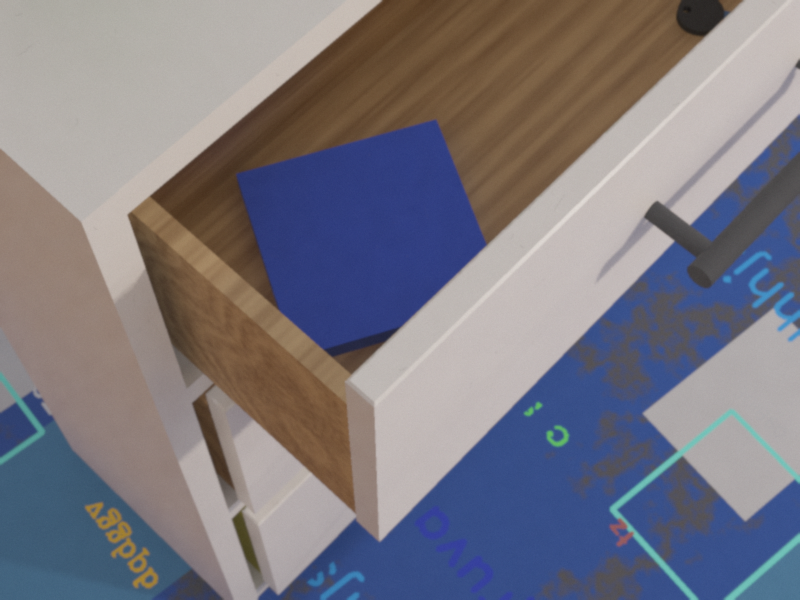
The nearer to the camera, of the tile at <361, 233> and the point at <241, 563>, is the tile at <361, 233>.
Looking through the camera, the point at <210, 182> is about 58.8 cm away.
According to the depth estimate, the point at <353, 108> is 61.4 cm from the camera.
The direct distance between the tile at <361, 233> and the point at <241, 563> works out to 27.0 cm.
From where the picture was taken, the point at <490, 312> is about 43.9 cm away.
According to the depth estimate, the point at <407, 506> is 52.7 cm from the camera.
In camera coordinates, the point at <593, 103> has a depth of 61.6 cm.
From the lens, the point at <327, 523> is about 81.0 cm away.
